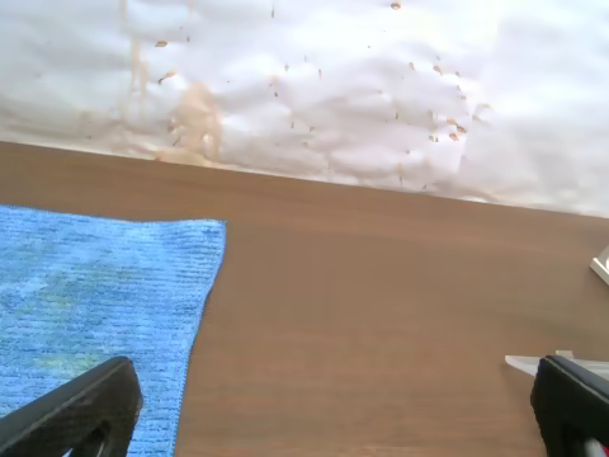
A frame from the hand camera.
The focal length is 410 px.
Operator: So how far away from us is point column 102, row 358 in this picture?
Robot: 29.8 centimetres
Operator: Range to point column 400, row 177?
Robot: 63.0 centimetres
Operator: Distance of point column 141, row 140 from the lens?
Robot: 59.9 centimetres
